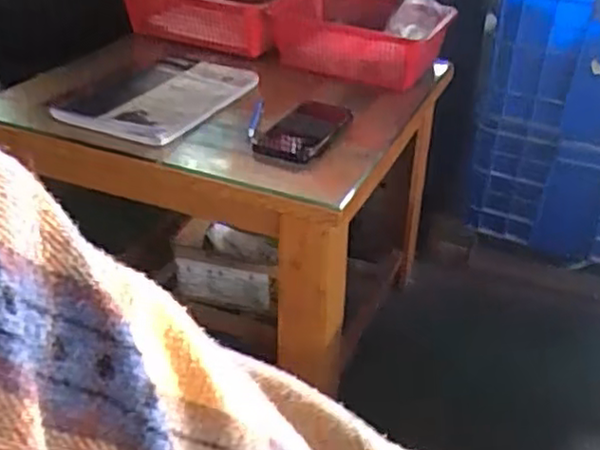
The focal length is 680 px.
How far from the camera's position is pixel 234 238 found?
131.2 cm

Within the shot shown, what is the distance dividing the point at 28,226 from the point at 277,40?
103.2cm

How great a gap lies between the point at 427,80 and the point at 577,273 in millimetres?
583

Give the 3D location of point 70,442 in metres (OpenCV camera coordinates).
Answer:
(-0.055, 0.053, 0.168)

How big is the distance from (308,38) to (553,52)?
399mm

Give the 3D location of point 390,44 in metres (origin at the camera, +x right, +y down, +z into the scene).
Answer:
(0.137, -0.268, 1.007)

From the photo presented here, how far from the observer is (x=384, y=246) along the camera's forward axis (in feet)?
4.720

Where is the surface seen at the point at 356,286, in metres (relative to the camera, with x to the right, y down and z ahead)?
(0.114, 0.120, 1.323)

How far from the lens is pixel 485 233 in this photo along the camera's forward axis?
132.2cm

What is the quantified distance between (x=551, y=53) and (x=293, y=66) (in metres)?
0.427

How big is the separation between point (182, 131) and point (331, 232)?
0.255 meters

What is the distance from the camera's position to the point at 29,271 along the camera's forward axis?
164 mm

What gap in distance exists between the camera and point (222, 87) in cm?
103.9

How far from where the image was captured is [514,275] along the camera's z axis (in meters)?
1.478

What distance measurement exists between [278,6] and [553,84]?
473mm

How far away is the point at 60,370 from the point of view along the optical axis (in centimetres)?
16.5

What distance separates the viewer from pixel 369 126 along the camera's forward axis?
1137 mm

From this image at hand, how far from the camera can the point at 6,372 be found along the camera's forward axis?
0.470 ft
